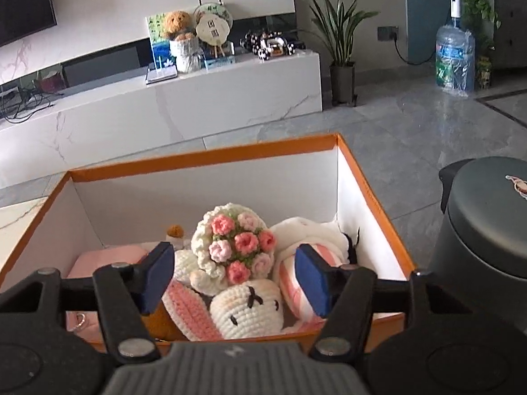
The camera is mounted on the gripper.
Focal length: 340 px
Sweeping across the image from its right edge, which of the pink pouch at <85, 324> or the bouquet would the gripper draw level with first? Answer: the bouquet
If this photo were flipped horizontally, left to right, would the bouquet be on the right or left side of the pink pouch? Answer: left
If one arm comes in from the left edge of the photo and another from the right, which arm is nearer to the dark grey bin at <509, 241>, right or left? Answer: right
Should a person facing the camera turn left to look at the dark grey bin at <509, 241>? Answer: yes
